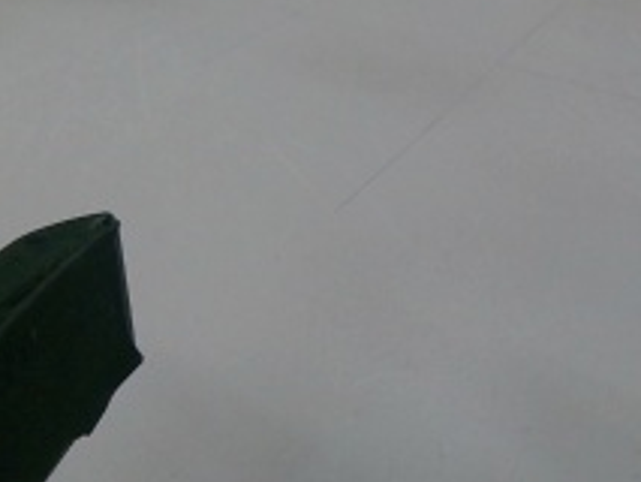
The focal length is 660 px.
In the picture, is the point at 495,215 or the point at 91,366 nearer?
the point at 91,366

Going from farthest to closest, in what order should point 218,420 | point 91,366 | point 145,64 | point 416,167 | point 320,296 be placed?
point 145,64 → point 416,167 → point 320,296 → point 218,420 → point 91,366

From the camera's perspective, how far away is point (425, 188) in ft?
0.750

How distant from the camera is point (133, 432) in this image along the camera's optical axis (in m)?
0.162

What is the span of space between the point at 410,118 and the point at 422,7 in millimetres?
124

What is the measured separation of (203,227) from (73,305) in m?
0.141

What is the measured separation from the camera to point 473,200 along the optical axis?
0.221 m

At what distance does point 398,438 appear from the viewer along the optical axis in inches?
6.09

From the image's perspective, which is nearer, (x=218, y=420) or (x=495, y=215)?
(x=218, y=420)

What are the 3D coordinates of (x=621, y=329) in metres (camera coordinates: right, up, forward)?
(0.084, -0.025, 0.174)

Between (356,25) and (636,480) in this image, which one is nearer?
(636,480)

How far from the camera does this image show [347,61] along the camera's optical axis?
1.009 ft

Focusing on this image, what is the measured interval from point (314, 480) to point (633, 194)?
0.489 ft

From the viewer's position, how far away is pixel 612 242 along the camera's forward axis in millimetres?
201

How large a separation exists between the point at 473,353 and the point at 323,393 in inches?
1.61

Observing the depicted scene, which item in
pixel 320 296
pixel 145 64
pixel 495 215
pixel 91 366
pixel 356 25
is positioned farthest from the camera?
pixel 356 25

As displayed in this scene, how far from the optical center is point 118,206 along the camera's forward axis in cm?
23.0

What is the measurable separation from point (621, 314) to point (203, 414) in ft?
0.380

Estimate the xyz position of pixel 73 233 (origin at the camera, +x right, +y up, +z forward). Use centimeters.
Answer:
(-3.0, 0.1, 8.3)

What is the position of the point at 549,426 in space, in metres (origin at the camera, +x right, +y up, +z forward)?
(0.055, -0.045, 0.154)

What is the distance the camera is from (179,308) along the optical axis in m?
0.191

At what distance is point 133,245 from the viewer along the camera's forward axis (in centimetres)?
21.4

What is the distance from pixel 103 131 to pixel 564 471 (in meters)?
0.210
